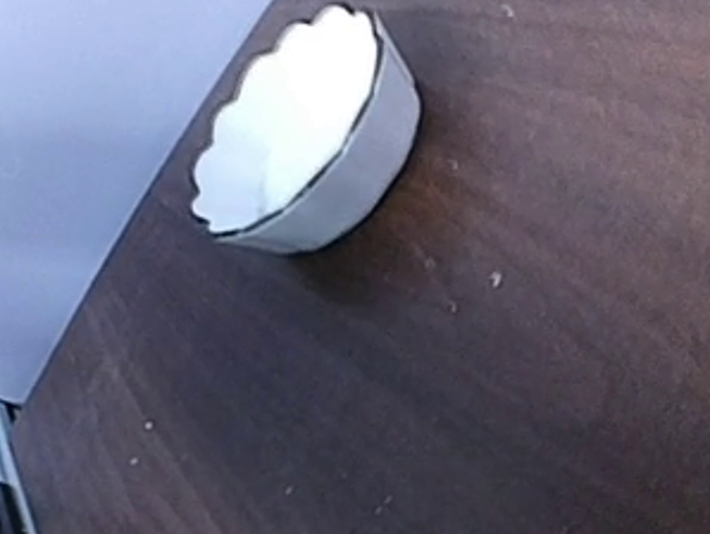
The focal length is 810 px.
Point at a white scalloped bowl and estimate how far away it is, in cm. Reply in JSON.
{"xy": [325, 160], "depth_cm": 34.4}
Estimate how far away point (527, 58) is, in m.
0.34
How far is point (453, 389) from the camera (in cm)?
30.1
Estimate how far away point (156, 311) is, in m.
0.51
